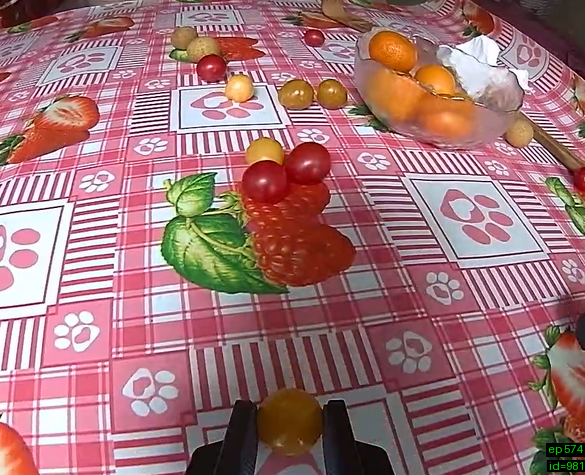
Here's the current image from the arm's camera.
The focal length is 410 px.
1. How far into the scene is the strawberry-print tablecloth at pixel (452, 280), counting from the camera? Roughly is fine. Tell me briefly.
18 cm or so.
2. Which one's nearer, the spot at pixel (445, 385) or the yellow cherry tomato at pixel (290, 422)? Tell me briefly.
That would be the yellow cherry tomato at pixel (290, 422).
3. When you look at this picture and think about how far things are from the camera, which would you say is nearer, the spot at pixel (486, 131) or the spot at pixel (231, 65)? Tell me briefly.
That's the spot at pixel (486, 131).
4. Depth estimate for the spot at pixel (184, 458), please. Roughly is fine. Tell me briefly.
Looks like 11 cm.
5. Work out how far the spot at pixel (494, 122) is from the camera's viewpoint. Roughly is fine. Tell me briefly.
Approximately 23 cm.
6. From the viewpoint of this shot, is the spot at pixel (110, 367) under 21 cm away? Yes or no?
yes
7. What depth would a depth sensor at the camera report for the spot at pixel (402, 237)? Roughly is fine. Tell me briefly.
The camera is 19 cm from the spot at pixel (402, 237).
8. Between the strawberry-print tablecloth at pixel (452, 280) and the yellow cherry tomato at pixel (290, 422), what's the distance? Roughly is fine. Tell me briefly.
Close to 11 cm.
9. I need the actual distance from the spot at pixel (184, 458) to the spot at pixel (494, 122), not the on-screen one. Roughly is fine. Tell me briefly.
I'd say 25 cm.
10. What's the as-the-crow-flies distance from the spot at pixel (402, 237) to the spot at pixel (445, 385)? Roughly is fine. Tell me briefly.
That's roughly 8 cm.
